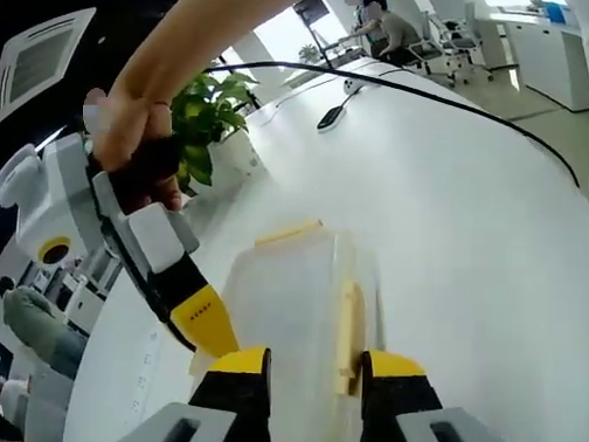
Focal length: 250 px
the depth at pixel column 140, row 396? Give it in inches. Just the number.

9.8

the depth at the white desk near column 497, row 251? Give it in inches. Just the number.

5.9

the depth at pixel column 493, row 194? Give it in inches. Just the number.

7.4

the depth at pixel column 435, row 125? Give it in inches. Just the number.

12.9

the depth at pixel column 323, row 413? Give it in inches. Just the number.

5.4

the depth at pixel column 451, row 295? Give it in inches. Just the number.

6.1

